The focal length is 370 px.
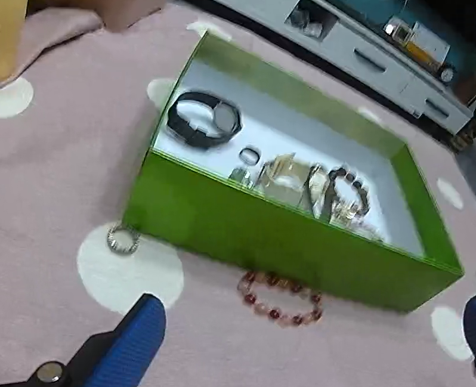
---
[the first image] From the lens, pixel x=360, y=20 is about 1.84 m away.
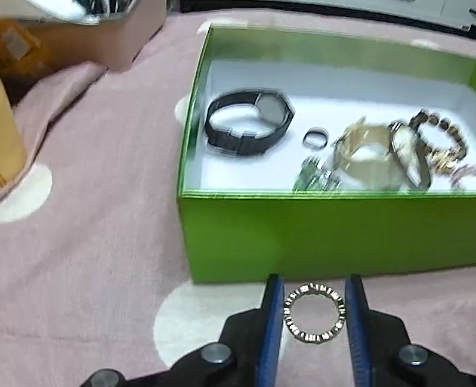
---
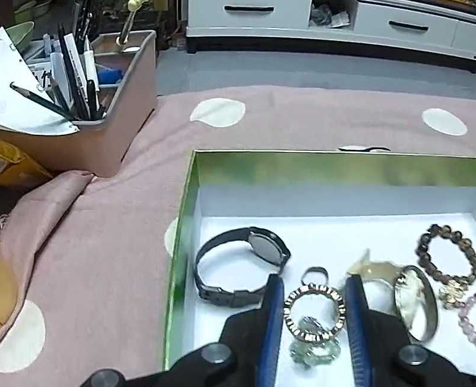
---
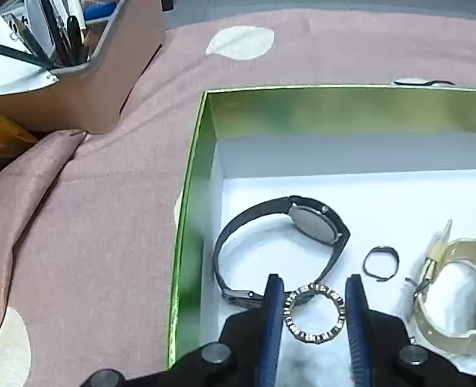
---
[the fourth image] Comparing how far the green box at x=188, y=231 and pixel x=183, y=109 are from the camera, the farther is pixel x=183, y=109.
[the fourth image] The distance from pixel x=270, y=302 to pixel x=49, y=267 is 0.18 m.
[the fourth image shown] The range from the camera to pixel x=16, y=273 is 0.22 m.
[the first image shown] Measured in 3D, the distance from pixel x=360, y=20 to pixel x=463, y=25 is 0.77 m.
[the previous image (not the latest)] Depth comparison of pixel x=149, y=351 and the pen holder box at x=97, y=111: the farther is the pen holder box at x=97, y=111.
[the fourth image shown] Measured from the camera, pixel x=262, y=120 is 0.20 m away.
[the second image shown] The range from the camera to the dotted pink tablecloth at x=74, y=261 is 0.21 m.
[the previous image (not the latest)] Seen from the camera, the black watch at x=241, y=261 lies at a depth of 0.29 m.
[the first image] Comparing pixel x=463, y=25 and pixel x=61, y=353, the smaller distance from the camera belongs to pixel x=61, y=353.
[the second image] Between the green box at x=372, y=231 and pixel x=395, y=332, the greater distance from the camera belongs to the green box at x=372, y=231.
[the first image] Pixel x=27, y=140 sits 0.25 m from the camera.
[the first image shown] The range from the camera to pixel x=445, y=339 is 0.32 m.
